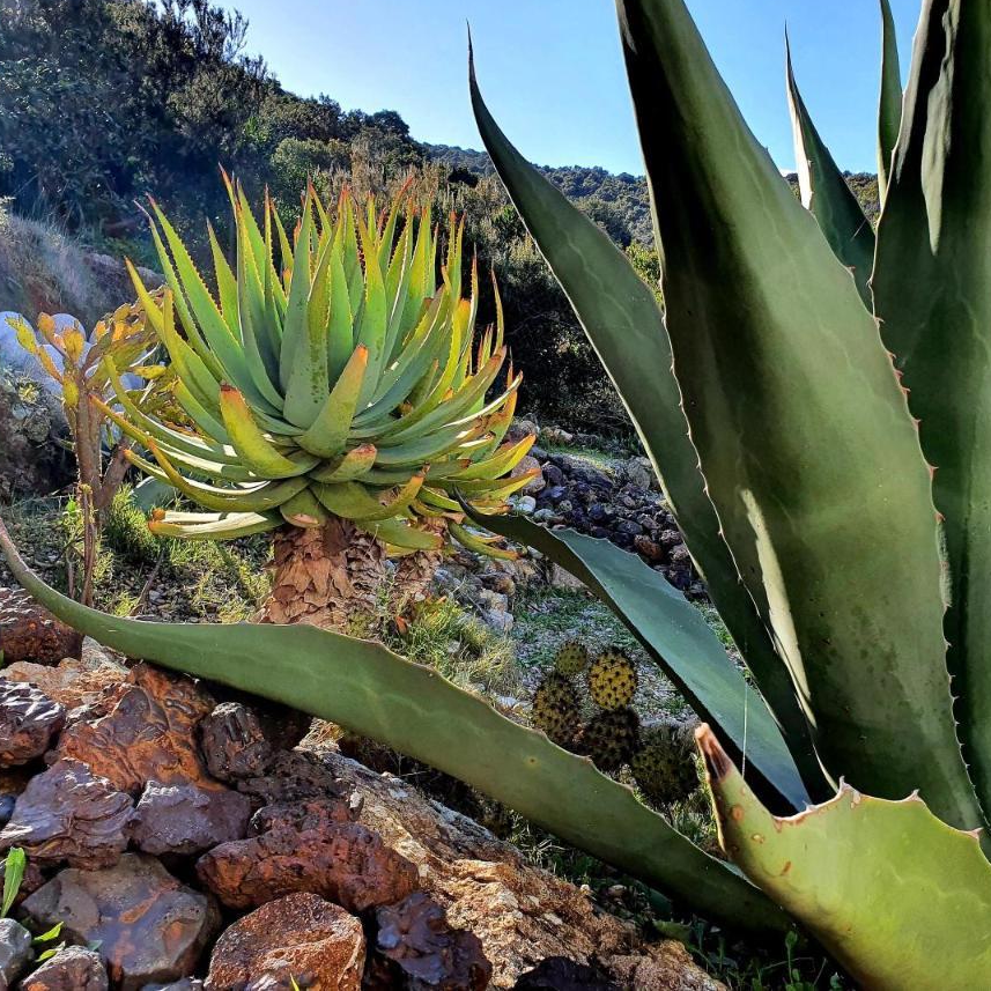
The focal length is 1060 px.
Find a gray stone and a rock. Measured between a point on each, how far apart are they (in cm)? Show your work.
Gray stone: at (69, 818), depth ≈ 121.9 cm
Rock: at (308, 860), depth ≈ 124.0 cm
Offset in the image plane ≈ 27.5 cm
Depth offset = 124.0 − 121.9 = 2.1 cm
Straight-line distance = √(offset in the image plane² + depth offset²) = √(27.5² + 2.1²) = 27.6 cm
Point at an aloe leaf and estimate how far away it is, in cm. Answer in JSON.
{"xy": [431, 736], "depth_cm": 123.9}
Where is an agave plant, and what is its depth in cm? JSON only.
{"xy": [326, 399], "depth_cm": 231.7}
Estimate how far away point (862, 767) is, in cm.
115.9
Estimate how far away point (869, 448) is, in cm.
105.2
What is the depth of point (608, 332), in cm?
144.8
